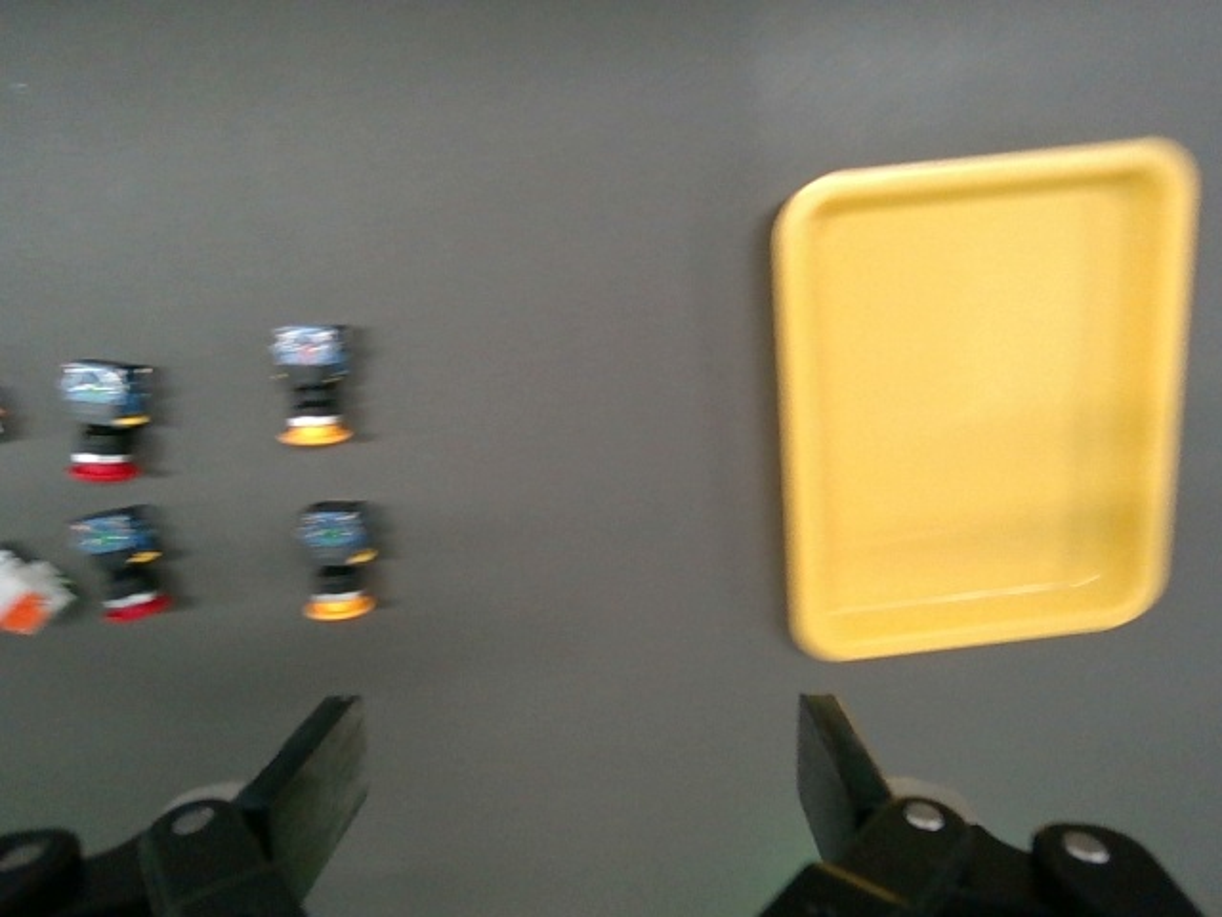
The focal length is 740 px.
1. What's the actual width across the yellow tray?
Options: 23 inches | 11 inches
11 inches
2. Checking: how far is the yellow tray from my camera right now?
Options: 30 inches | 13 inches | 20 inches
20 inches
